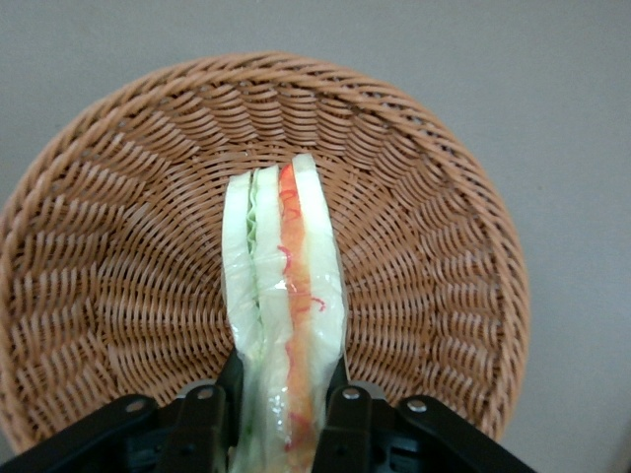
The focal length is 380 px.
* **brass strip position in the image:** Not in this picture.
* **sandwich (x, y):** column 285, row 295
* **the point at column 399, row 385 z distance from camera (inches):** 10.1
